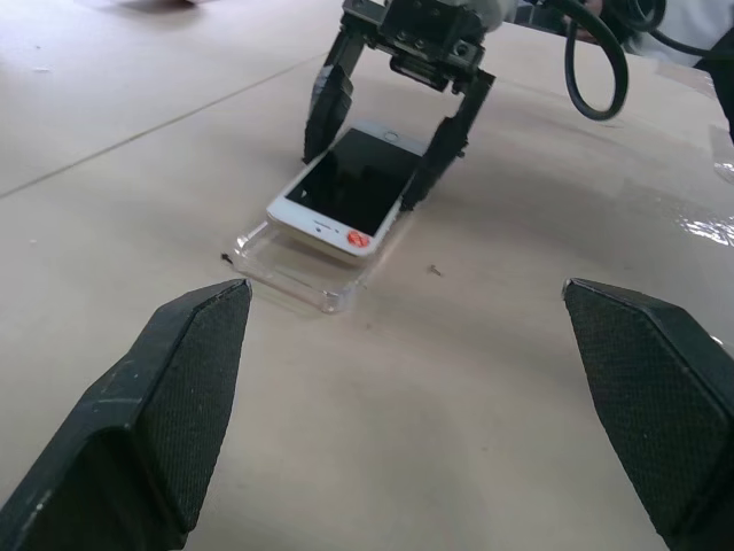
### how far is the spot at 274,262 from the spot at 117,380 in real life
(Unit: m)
Approx. 0.155 m.

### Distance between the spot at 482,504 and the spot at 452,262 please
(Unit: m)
Approx. 0.121 m.

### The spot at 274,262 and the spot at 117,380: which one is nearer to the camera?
The spot at 117,380.

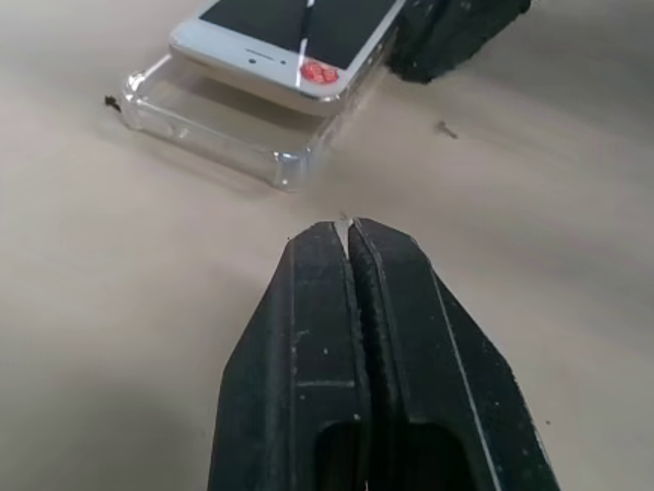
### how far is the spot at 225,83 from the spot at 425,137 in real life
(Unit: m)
Approx. 0.063 m.

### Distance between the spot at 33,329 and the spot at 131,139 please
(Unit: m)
Approx. 0.066 m.

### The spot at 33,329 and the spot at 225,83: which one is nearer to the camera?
The spot at 33,329.

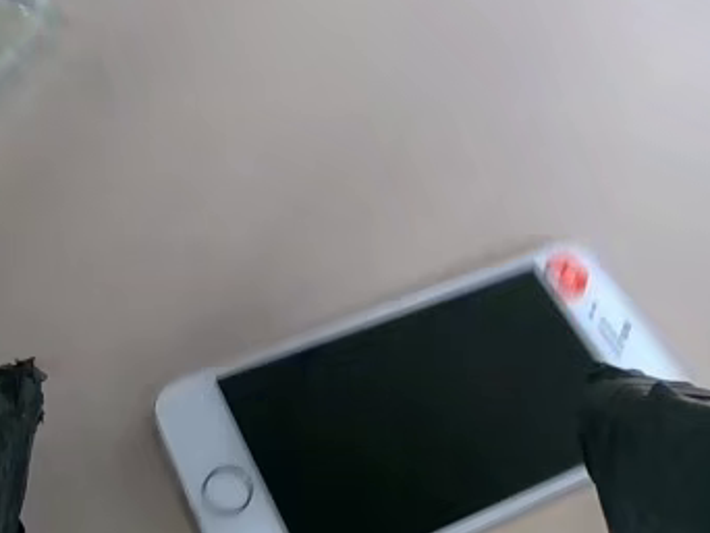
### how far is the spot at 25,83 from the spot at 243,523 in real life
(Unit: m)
Approx. 0.137 m.

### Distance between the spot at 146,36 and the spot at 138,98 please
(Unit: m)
Approx. 0.025 m.

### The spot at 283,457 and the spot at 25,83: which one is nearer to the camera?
The spot at 283,457.

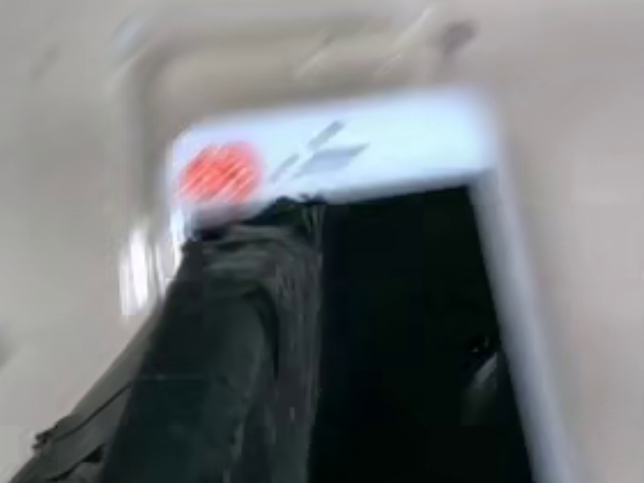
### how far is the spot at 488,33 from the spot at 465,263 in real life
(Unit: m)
Approx. 0.050 m.

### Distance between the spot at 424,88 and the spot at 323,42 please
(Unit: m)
Approx. 0.022 m.

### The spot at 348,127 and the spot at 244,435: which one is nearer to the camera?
The spot at 244,435.

